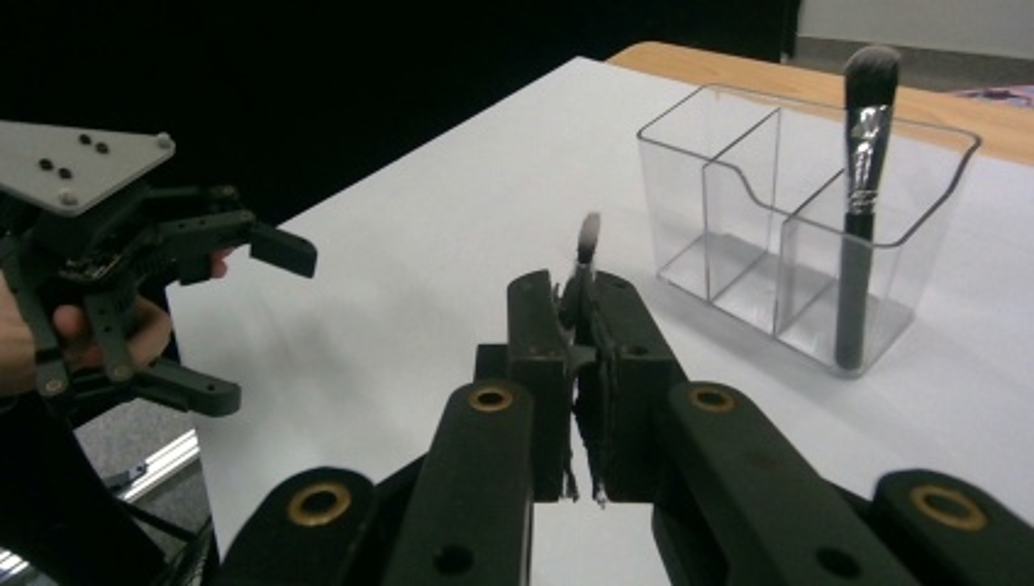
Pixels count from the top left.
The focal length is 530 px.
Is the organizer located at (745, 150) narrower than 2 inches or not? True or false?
False.
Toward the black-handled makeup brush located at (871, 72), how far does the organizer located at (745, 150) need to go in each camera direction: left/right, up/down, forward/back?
1.4 inches to the right; 0.9 inches up; 1.6 inches back.
